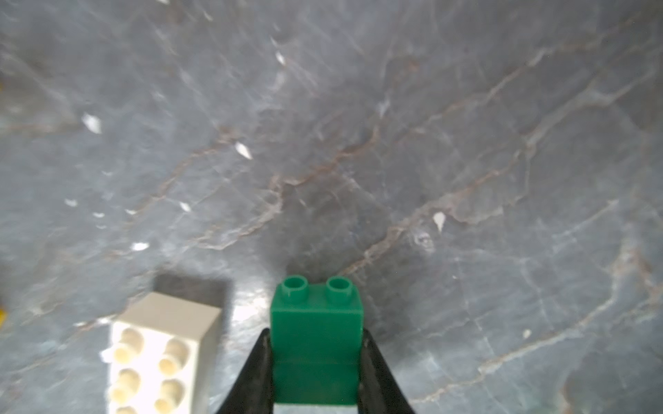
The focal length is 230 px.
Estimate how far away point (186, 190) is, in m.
0.09
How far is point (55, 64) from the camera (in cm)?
8.7
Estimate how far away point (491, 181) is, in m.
0.09
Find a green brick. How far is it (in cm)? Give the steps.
Pixel: (316, 312)
Opposite edges: (270, 339), (360, 341)
Apparent size = √((360 - 270)² + (341 - 339)²) = 90 px
True size ≈ 3.0 cm
Distance = focal length · true size / apparent size = 230 · 3.0 / 90 = 7.7 cm
